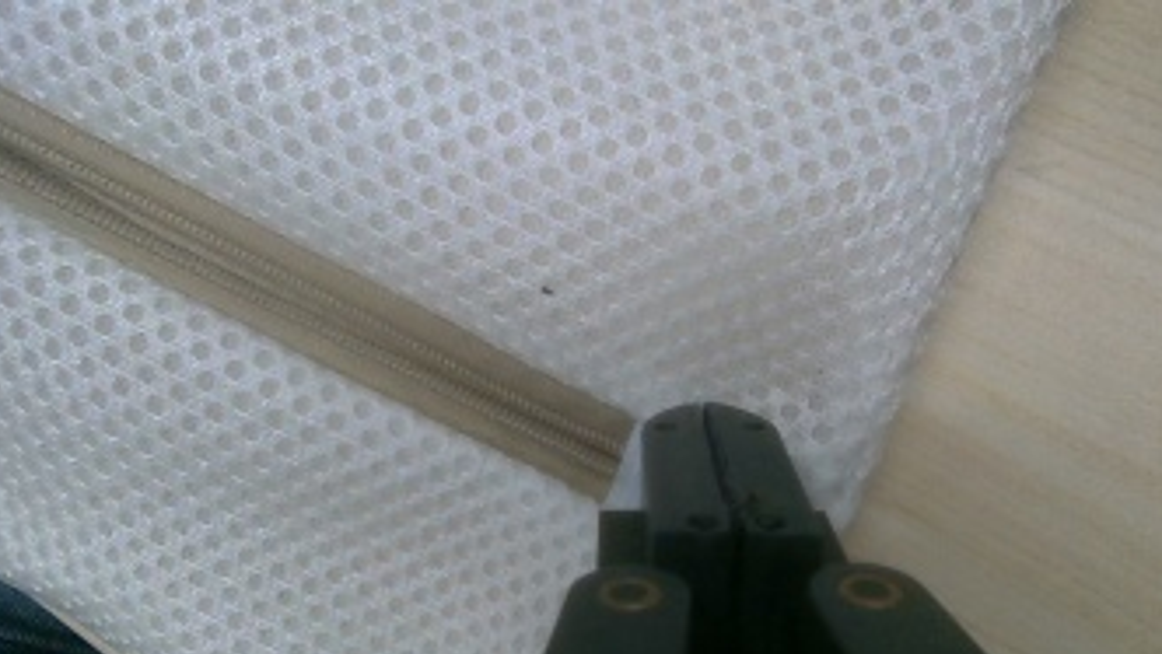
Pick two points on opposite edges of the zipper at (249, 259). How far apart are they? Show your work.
True size ≈ 1.7 cm
Endpoints: (222, 311), (266, 227)
Size in pixels = √((266 - 222)² + (311 - 227)²) = 95 px
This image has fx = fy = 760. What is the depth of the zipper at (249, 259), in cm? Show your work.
Depth = focal length · true size / size in pixels = 760 · 1.7 / 95 = 13.6 cm
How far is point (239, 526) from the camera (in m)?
0.139
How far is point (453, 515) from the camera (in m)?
0.133
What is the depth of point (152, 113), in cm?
13.4
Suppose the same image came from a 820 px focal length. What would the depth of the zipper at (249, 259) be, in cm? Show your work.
Depth = focal length · true size / size in pixels = 820 · 1.7 / 95 = 14.7 cm
